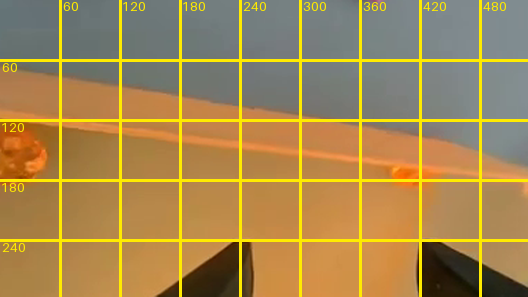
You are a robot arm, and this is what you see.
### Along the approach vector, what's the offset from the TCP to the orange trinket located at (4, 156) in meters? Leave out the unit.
0.053

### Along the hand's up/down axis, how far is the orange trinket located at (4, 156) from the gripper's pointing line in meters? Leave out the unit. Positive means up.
0.011

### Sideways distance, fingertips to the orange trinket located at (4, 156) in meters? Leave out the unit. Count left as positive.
0.113

